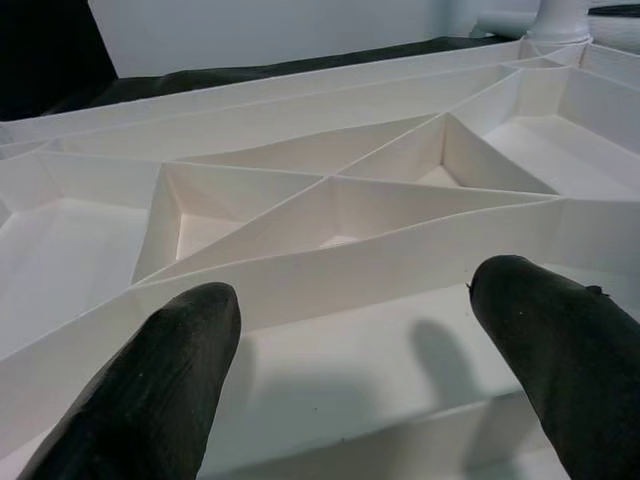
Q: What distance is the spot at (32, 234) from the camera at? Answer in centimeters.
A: Roughly 25.3cm from the viewpoint.
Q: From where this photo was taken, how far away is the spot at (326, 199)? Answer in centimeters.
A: 20.2cm, roughly.
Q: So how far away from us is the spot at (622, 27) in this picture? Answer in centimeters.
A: Roughly 38.2cm from the viewpoint.
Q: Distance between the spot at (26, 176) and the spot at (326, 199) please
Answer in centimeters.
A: Somewhere around 22.1cm.
